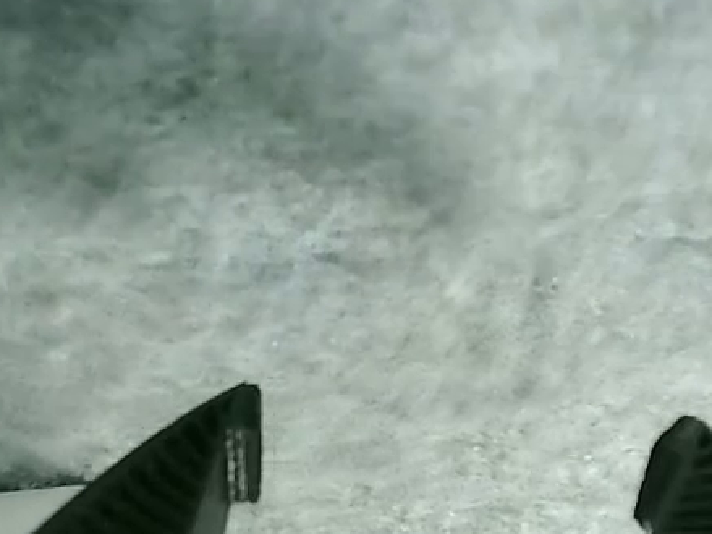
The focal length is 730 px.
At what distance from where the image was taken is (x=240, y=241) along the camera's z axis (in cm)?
14.7

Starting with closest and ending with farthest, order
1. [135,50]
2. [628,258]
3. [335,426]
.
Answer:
[135,50]
[628,258]
[335,426]

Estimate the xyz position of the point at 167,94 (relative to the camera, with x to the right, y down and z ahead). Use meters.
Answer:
(-0.034, -0.031, 0.132)

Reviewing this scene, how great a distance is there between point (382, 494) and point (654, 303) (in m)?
0.080

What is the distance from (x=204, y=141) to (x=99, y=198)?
0.025 metres

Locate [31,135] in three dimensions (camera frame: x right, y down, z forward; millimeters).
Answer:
(-61, -25, 134)

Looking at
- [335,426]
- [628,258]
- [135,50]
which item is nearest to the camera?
[135,50]

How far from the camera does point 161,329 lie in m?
0.157

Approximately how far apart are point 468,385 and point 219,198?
0.234 ft

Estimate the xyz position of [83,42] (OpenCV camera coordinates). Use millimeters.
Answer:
(-48, -39, 127)

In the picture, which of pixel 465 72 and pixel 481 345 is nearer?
pixel 465 72

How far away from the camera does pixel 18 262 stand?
0.485 feet

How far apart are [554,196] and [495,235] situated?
13 mm

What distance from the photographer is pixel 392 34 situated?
12.9cm

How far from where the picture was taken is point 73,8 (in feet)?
0.407

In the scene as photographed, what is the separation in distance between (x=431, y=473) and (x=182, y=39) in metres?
0.117

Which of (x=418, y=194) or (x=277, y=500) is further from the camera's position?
(x=277, y=500)

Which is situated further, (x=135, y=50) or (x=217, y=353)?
(x=217, y=353)

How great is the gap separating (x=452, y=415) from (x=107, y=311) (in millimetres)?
82

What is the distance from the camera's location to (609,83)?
5.30 inches

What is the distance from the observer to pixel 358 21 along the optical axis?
0.127 m

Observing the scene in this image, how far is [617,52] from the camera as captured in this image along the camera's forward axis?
132 mm

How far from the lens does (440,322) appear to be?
0.521 feet
